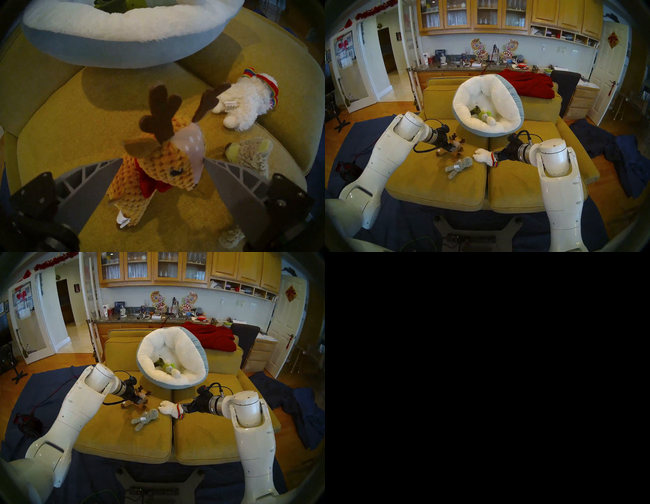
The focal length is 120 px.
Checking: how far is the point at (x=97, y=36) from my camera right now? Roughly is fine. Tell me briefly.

Looking through the camera, the point at (x=97, y=36) is about 14 cm away.

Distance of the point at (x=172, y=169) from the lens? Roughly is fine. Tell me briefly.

From where the picture was taken, the point at (x=172, y=169) is about 10 cm away.

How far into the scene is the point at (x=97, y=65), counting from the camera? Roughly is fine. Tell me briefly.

From where the picture was taken, the point at (x=97, y=65) is about 18 cm away.

